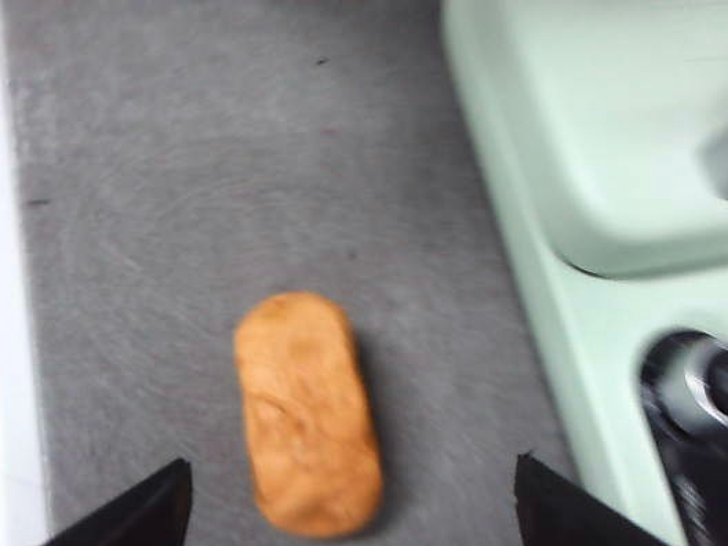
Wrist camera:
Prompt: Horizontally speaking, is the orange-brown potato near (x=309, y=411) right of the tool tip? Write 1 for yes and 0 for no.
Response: 0

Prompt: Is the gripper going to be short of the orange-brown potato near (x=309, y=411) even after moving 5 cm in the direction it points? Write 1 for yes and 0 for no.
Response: 1

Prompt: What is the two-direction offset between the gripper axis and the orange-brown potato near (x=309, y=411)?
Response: left by 1.7 cm, down by 3.8 cm

